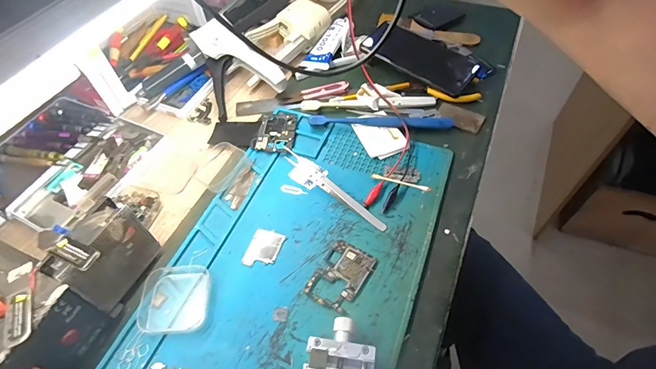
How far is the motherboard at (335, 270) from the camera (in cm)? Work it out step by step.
Edge pixels: (357, 248), (322, 306)
Actual span across the line of sight ≈ 6.8 cm
Span in the image = √((357 - 322)² + (306 - 248)²) = 68 px
Focal length ≈ 370 px
Distance from the camera = focal length · actual span / span in the image = 370 · 6.8 / 68 = 37.0 cm
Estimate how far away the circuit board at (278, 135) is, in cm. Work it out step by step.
Edge pixels: (256, 133), (296, 133)
Actual span across the line of sight ≈ 5.3 cm
Span in the image = 296 - 256 = 40 px
Distance from the camera = focal length · actual span / span in the image = 370 · 5.3 / 40 = 49.0 cm
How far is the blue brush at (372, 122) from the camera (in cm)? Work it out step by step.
Edge pixels: (308, 119), (454, 124)
Actual span across the line of sight ≈ 19.3 cm
Span in the image = √((454 - 308)² + (124 - 119)²) = 146 px
Distance from the camera = focal length · actual span / span in the image = 370 · 19.3 / 146 = 48.9 cm
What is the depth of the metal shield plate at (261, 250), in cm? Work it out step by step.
Edge pixels: (269, 230), (252, 266)
Actual span across the line of sight ≈ 4.3 cm
Span in the image = √((269 - 252)² + (266 - 230)²) = 40 px
Distance from the camera = focal length · actual span / span in the image = 370 · 4.3 / 40 = 39.8 cm
